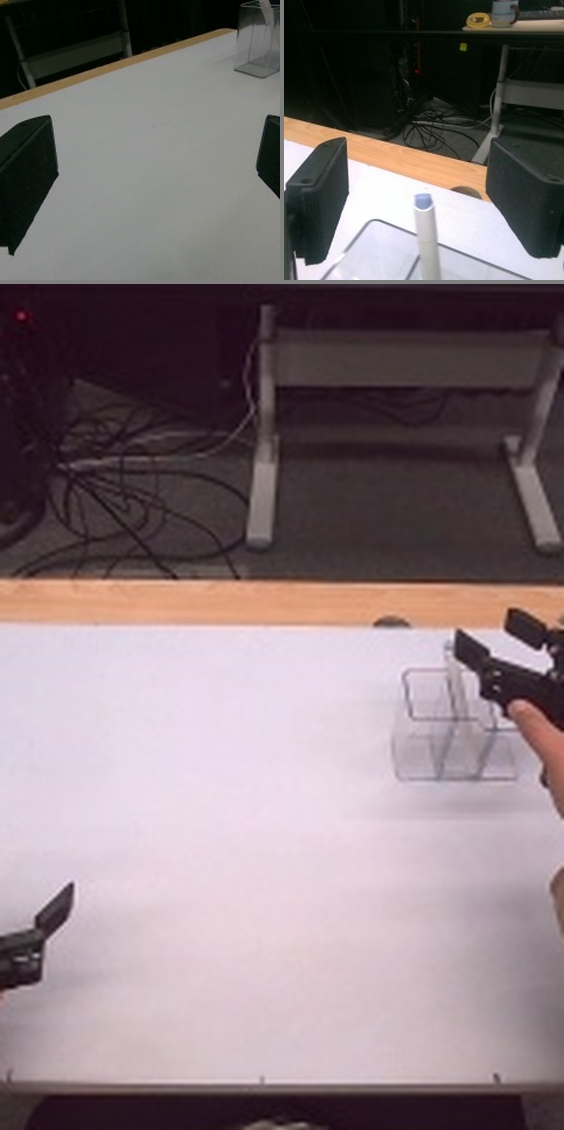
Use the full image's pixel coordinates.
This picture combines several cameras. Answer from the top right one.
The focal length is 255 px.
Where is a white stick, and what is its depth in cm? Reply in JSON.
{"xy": [426, 239], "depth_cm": 15.5}
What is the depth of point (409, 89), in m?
1.972
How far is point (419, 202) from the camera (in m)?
0.155
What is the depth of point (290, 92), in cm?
137.5
